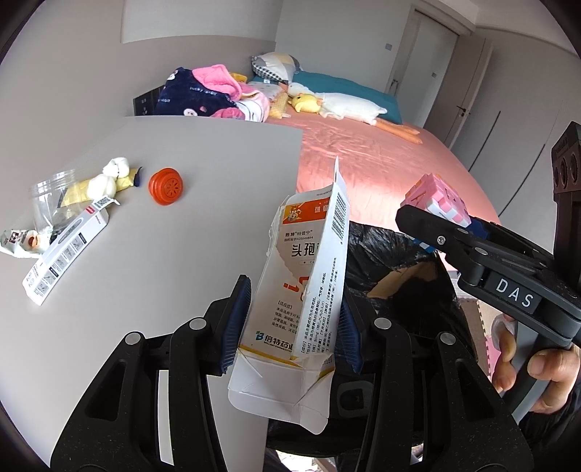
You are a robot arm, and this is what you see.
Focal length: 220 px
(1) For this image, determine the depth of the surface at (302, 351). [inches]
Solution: It's about 3.1 in away.
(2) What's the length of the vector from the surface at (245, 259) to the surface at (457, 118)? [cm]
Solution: Roughly 302.6 cm in a straight line.
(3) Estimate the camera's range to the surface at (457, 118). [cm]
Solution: About 190.9 cm from the camera.
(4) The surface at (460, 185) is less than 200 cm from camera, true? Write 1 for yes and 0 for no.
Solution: 1
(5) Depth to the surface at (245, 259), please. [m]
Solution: It's 0.219 m away.
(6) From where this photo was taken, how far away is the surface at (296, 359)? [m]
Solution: 0.079 m, roughly.
